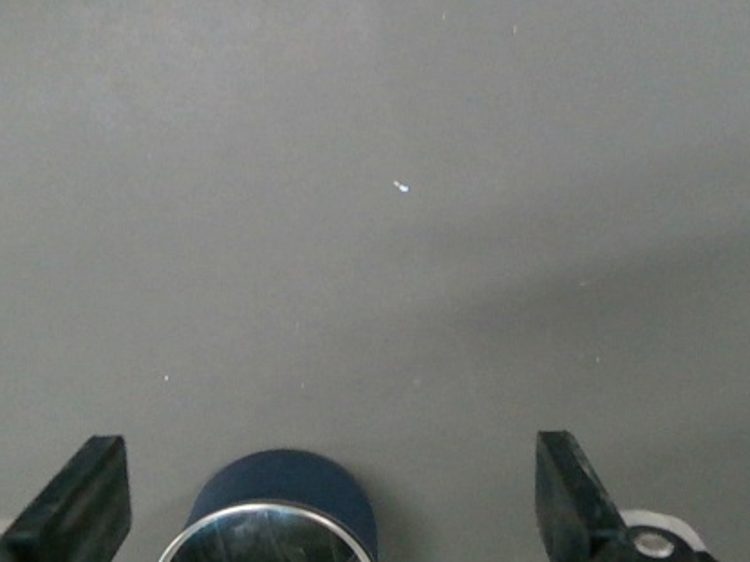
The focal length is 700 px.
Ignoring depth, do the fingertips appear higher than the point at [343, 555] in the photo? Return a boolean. true
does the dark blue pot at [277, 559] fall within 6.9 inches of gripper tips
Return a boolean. false
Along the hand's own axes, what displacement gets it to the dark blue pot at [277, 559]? left by 2.6 inches, then down by 9.0 inches, then forward by 13.4 inches
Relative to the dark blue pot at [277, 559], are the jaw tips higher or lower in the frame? higher
